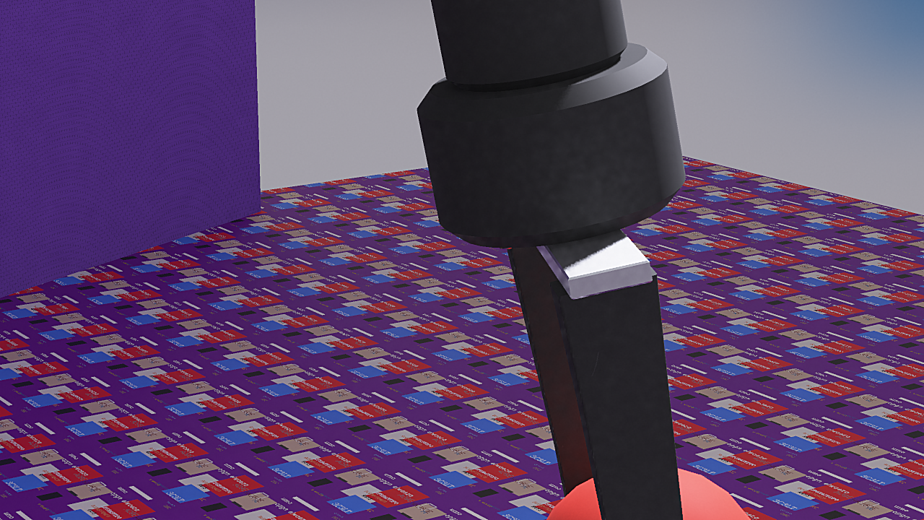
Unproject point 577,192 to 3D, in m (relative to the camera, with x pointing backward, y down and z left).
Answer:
(-0.545, -0.018, -0.031)

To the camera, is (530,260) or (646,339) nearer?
(646,339)

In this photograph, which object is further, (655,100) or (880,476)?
(880,476)

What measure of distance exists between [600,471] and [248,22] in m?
5.323

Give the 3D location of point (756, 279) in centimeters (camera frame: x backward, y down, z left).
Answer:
(-516.3, 5.1, -74.8)

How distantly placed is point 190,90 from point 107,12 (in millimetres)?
415

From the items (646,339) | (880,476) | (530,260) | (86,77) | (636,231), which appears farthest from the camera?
(636,231)

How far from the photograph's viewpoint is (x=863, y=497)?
144.60 inches

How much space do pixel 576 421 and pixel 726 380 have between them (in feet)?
12.308

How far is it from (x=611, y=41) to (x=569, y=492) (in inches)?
6.44

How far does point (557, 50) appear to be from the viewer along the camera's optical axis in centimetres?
54.4

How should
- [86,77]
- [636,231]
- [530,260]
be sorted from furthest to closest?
1. [636,231]
2. [86,77]
3. [530,260]

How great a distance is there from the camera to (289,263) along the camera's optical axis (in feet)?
17.552

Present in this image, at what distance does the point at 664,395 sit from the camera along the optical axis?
0.542 m

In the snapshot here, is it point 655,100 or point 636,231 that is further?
point 636,231

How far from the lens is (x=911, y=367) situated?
4.430 m

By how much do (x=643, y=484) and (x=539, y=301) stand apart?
0.325 feet

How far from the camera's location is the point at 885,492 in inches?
145.55

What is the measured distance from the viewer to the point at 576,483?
2.123ft

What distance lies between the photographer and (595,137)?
1.779 feet

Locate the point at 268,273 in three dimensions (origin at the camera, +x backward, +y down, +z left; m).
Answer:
(-5.248, 0.035, 0.501)

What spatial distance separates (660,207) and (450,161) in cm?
6.0

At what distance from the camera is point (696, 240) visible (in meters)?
5.578
